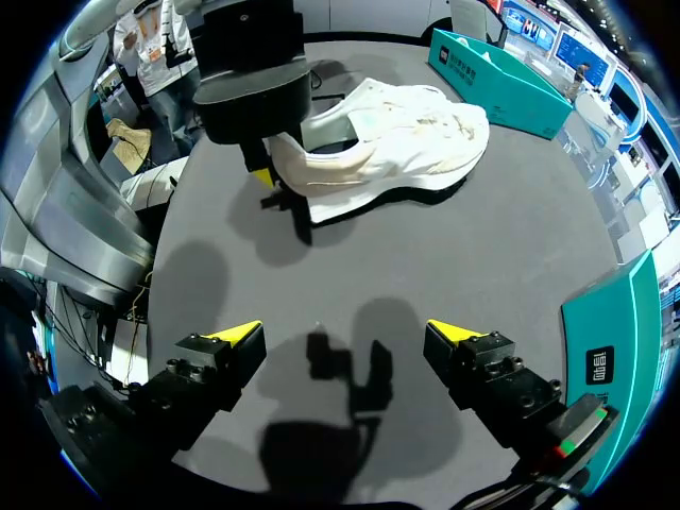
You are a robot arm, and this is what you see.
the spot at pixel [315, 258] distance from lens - 0.257m
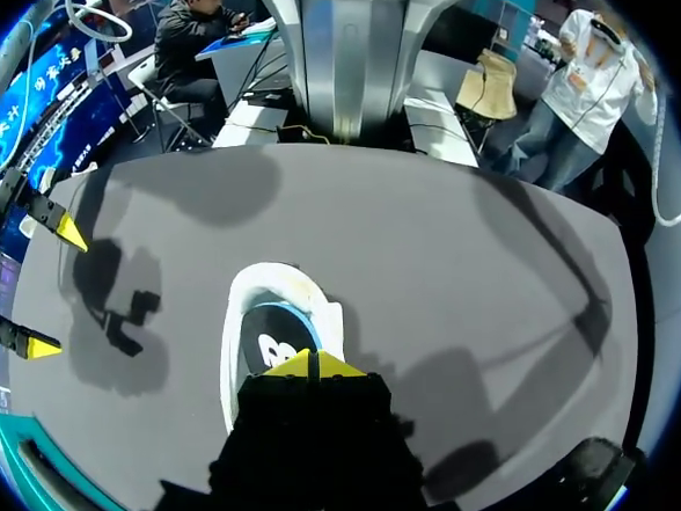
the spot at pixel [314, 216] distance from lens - 0.282m
